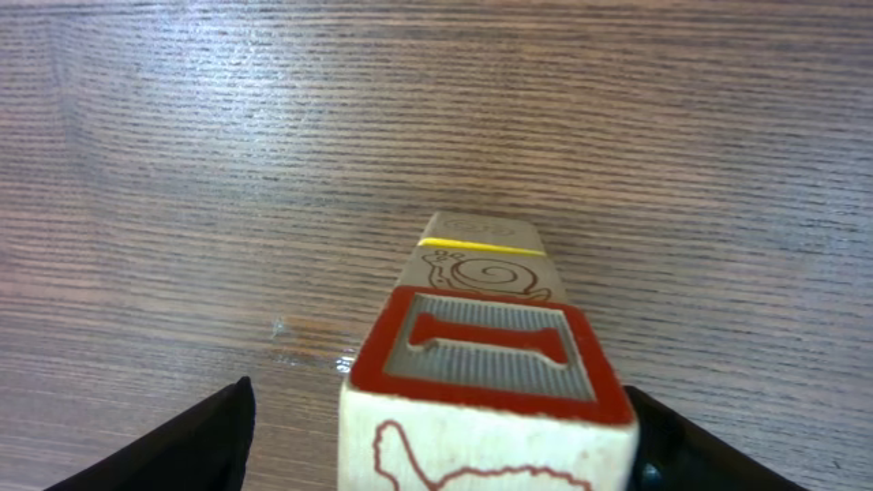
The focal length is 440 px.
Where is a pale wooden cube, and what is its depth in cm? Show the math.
Position in the image: (486, 407)
Opposite edges: (343, 388), (621, 388)
Size in pixels = 621 - 343 = 278 px
Actual size: about 3.1 cm
Distance = focal length * actual size / size in pixels = 440 * 3.1 / 278 = 4.9 cm
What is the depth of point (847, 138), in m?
0.114
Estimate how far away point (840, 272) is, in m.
0.123
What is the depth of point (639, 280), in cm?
13.0
